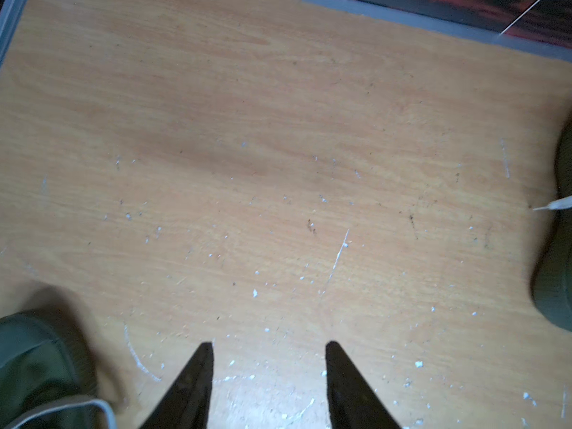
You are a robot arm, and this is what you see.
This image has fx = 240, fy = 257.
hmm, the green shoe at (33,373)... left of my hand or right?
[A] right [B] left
[B] left
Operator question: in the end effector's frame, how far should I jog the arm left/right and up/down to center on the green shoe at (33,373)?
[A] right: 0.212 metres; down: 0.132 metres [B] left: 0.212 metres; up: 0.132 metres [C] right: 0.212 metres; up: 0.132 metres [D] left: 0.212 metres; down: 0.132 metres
[D] left: 0.212 metres; down: 0.132 metres
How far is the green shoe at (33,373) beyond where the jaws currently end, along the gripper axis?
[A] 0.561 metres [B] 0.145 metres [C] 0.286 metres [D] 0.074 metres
[D] 0.074 metres
